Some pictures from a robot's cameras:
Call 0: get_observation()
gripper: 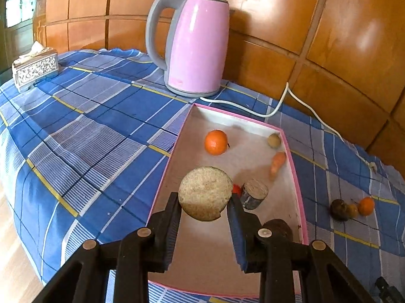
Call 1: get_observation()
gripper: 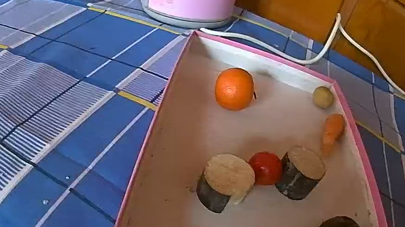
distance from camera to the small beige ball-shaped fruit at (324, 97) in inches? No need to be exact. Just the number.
12
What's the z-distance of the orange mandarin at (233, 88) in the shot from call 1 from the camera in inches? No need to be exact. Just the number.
9
